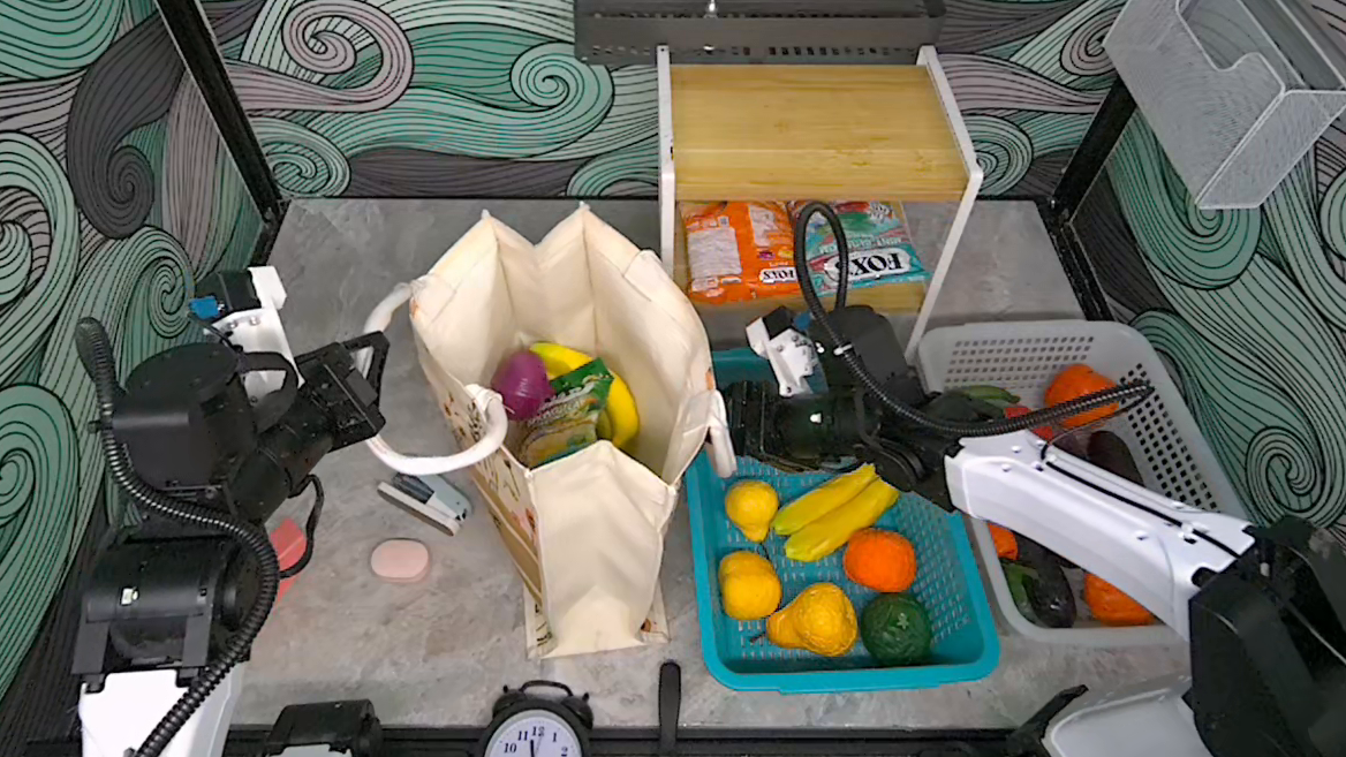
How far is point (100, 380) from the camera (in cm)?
44.8
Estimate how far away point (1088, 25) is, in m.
1.06
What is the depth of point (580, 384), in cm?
92.2
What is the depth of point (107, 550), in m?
0.45
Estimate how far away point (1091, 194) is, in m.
1.23
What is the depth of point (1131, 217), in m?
1.13
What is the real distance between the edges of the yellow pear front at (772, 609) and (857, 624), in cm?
8.2
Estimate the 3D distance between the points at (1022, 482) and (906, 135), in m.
0.39
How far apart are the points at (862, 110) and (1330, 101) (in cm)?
41.4
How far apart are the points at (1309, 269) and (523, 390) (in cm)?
80.8
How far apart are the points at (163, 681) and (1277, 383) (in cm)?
103.2
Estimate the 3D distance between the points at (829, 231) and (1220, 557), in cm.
42.7
